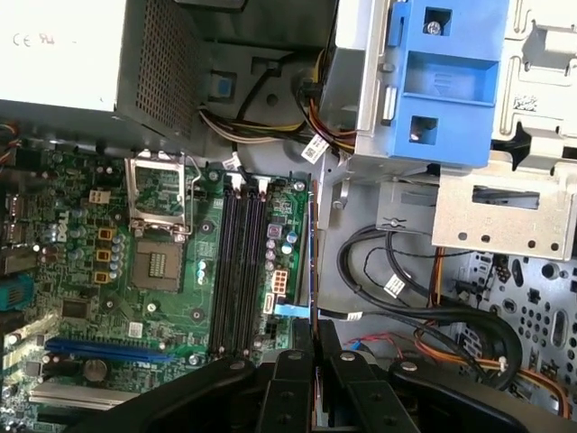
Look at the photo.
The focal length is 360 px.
Q: Find the distance between the green motherboard at pixel [107, 299] and the camera. Measure in m. Leave out the unit.
A: 0.303
Q: Which one is farther, camera-wise: the surface at [373, 317] or the surface at [65, 102]?
A: surface at [373, 317]
Q: Between the surface at [58, 52] and the surface at [90, 209], which is further from where the shot was taken?
A: surface at [90, 209]
